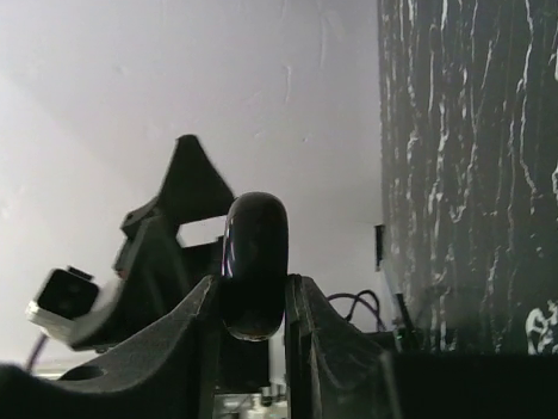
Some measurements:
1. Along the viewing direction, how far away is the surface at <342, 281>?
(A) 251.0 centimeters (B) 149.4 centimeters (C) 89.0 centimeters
C
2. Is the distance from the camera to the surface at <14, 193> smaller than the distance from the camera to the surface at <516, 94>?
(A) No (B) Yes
A
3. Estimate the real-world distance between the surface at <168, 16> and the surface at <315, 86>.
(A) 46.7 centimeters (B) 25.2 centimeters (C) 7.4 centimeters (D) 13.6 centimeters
B
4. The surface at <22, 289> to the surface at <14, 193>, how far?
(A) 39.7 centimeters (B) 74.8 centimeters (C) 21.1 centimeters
C
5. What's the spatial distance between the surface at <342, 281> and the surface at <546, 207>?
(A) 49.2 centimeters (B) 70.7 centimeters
B
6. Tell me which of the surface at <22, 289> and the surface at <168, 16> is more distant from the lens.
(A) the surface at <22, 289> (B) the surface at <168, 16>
A
